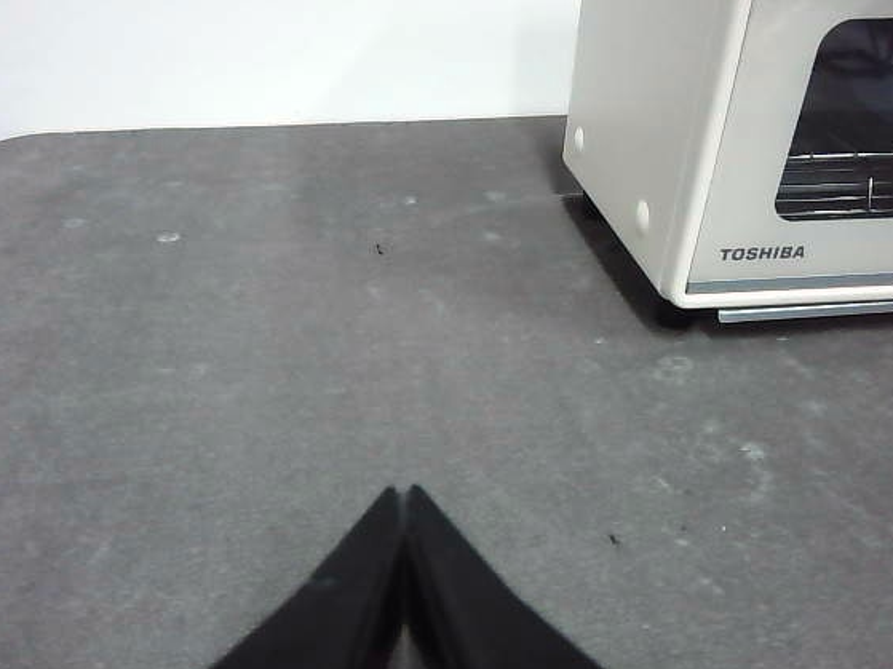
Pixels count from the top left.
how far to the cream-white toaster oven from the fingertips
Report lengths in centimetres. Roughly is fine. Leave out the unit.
26
